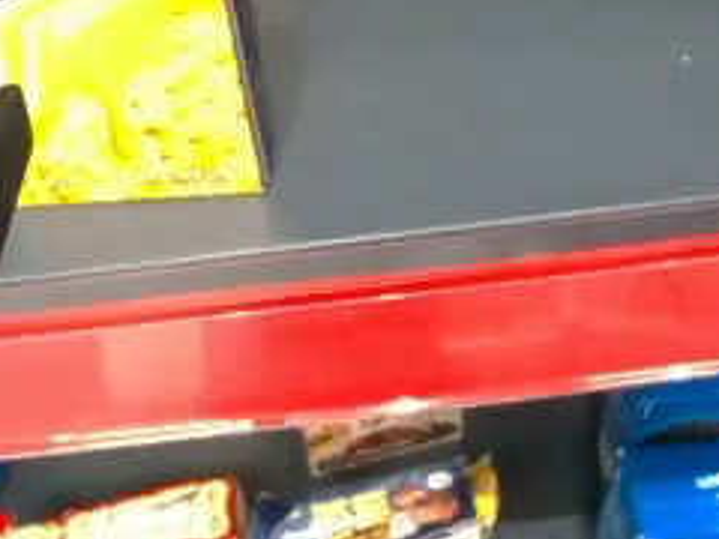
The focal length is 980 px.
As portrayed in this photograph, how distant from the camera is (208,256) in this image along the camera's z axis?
0.837ft

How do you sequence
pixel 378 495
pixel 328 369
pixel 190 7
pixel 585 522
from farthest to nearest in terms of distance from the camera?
pixel 585 522 > pixel 378 495 > pixel 328 369 > pixel 190 7

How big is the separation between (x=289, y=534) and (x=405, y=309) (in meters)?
0.260

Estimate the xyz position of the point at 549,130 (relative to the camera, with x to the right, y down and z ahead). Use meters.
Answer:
(0.054, -0.040, 0.277)

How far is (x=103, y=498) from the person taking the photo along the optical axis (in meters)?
0.598

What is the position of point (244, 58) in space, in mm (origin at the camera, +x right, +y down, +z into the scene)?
(-28, -51, 231)

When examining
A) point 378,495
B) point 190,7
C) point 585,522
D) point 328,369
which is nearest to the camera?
point 190,7

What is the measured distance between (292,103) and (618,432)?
0.366 m

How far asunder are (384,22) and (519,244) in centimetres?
9.6

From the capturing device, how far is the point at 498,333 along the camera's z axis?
0.260m

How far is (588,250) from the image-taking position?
25.5cm

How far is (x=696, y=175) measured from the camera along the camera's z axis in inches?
10.42

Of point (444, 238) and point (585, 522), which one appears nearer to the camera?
point (444, 238)

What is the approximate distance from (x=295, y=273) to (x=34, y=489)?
43.2cm

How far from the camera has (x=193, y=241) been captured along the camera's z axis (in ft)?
0.846

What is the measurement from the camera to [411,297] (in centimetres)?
25.2

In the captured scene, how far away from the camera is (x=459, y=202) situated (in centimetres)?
26.2

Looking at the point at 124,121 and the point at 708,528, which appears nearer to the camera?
the point at 124,121

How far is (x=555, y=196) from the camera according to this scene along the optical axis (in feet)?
0.861

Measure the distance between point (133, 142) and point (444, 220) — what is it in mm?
83

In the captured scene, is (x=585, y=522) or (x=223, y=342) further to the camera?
(x=585, y=522)

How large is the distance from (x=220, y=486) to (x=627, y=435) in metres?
0.231

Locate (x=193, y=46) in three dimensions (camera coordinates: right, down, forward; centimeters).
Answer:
(-3.9, -5.3, 22.6)
